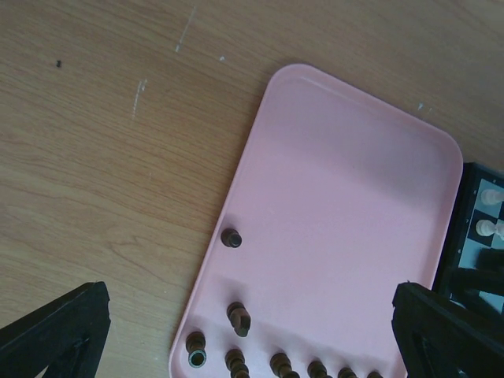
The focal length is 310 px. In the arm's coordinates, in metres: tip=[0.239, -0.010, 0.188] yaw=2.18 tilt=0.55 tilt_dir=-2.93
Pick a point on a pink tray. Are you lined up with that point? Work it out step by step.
Pink tray: pixel (339, 204)
Where the gripper would land: (204, 243)
Error right in the picture ≈ 0.127 m
Error up in the picture ≈ 0.036 m
Picture right, in the arm's axes = (cos(yaw), sin(yaw)) = (cos(2.18), sin(2.18)) = (-0.572, 0.820)
Picture up, in the arm's axes = (-sin(yaw), cos(yaw)) = (-0.820, -0.572)
Move = error right · picture right + error up · picture up = 0.127 · (-0.572, 0.820) + 0.036 · (-0.820, -0.572) = (-0.102, 0.084) m
New position = tip + move = (0.239, -0.010) + (-0.102, 0.084) = (0.137, 0.074) m
Length of the move = √((-0.102)² + 0.084²) = 0.132 m
Lined up (within 0.02 m)? 0.132 ≥ 0.02, so no
